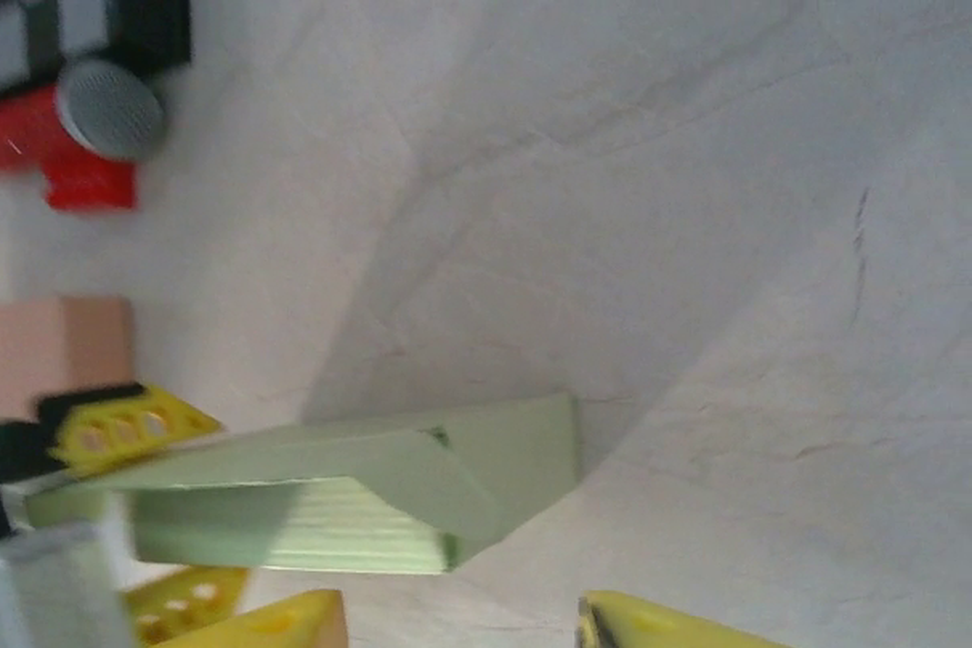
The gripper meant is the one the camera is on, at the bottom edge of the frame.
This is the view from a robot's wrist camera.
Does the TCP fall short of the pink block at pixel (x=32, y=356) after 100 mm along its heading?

Yep.

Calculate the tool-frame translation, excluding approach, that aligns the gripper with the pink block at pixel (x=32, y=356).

Left by 262 mm, down by 81 mm.

